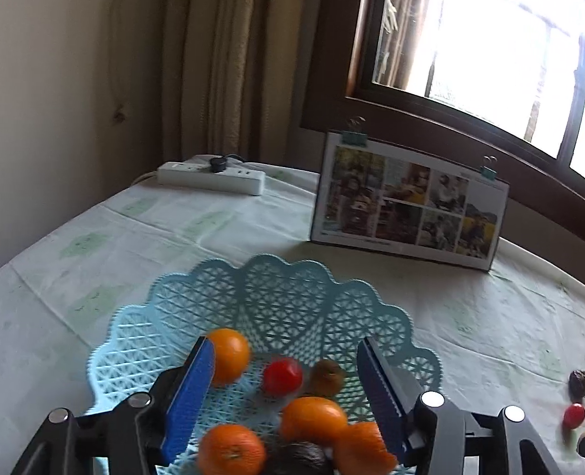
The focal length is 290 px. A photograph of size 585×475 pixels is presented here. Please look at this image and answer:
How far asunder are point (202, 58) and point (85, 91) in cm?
31.1

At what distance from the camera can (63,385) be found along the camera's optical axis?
150mm

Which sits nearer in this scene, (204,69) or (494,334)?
(494,334)

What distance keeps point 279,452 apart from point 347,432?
38 mm

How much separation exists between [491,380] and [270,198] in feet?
1.316

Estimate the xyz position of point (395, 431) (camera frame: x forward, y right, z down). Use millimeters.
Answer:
(65, 30, 53)

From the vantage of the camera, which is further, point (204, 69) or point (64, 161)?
point (204, 69)

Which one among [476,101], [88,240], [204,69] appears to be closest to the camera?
[88,240]

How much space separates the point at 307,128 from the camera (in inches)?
32.29

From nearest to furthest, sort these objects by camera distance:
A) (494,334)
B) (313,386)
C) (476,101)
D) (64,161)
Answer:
(313,386) < (494,334) < (64,161) < (476,101)

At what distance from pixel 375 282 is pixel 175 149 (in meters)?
0.702

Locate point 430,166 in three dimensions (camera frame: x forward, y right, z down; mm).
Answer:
(353, 183, -97)

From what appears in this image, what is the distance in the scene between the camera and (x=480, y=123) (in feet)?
2.302

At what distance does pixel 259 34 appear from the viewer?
2.021ft

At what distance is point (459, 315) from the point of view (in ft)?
0.958

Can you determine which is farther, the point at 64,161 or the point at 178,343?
the point at 64,161

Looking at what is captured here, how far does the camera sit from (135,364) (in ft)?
0.518

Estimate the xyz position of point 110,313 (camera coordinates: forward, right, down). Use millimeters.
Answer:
(223, -166, 65)

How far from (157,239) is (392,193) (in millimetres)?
300

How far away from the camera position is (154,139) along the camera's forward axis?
770mm

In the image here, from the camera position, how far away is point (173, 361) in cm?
18.2

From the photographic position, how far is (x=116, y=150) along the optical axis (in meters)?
0.667

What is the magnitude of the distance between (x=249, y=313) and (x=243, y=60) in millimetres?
637
